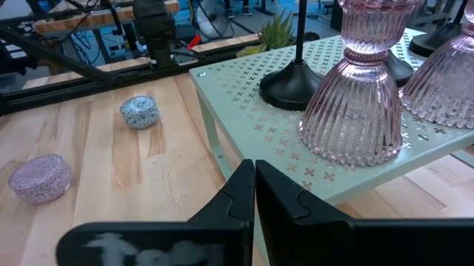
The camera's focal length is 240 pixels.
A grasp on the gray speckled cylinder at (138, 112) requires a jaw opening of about 6.2 cm.
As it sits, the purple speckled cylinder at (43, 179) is 4.2 cm tall.
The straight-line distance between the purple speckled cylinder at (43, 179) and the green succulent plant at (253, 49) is 40.9 cm.
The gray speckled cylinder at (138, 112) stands 4.2 cm high.
